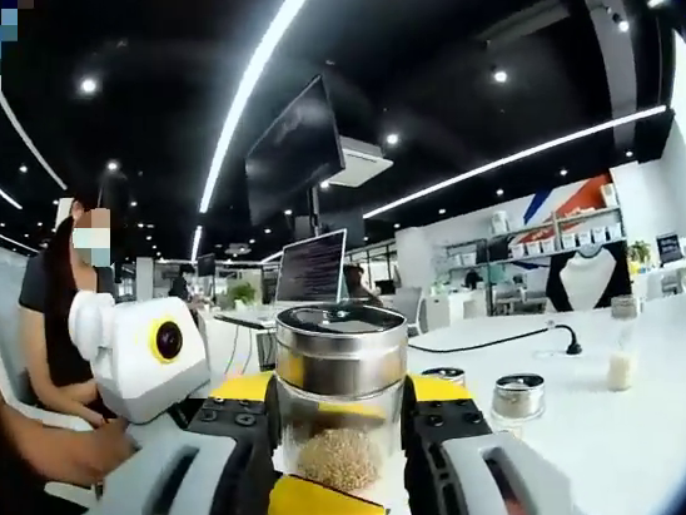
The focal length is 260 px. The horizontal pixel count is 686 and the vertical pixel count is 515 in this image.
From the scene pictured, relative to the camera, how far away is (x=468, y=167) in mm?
3948

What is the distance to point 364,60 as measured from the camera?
1983 millimetres

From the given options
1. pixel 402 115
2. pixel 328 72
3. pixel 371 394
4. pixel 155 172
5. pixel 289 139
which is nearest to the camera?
pixel 371 394

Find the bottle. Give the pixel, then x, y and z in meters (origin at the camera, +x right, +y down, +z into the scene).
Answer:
(341, 396), at (-0.001, 0.048, 0.082)

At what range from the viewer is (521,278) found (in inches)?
161.01

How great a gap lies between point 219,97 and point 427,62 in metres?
2.151

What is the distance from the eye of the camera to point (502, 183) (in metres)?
4.489

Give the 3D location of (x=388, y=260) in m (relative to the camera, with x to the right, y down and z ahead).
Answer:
(1.039, 0.056, 5.972)

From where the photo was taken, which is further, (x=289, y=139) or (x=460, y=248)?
(x=460, y=248)

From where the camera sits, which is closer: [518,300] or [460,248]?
[518,300]

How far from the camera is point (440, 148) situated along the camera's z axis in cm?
347.0

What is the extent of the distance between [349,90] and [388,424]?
9.667 feet

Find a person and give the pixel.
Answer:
(63, 321)

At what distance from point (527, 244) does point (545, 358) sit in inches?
192.43

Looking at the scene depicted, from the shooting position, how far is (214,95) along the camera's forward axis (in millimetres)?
2176

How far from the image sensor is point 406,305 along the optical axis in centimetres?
249.3

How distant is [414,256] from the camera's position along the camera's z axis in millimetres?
5774

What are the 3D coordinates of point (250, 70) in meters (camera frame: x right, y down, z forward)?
(-0.679, -1.390, 1.522)

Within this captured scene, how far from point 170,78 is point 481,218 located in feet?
18.858
